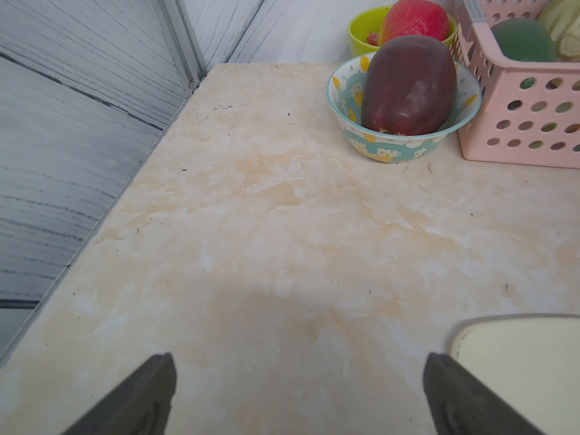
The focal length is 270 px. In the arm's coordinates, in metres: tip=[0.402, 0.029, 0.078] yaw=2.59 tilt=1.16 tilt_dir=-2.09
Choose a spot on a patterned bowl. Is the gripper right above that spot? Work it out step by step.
Patterned bowl: pixel (396, 147)
Where the gripper would land: (296, 384)
Gap right in the picture ≈ 0.080 m
Gap up in the picture ≈ 0.135 m
Picture right, in the arm's axes = (cos(yaw), sin(yaw)) = (cos(2.59), sin(2.59)) = (-0.852, 0.524)
Picture up, in the arm's axes = (-sin(yaw), cos(yaw)) = (-0.524, -0.852)
Move = gap right × picture right + gap up × picture up = 0.080 × (-0.852, 0.524) + 0.135 × (-0.524, -0.852) = (-0.139, -0.073) m
Goal = tip + move = (0.402, 0.029) + (-0.139, -0.073) = (0.263, -0.044) m
Distance to move = √((-0.139)² + (-0.073)²) = 0.157 m
Lined up (within 0.02 m)? 0.157 ≥ 0.02, so no
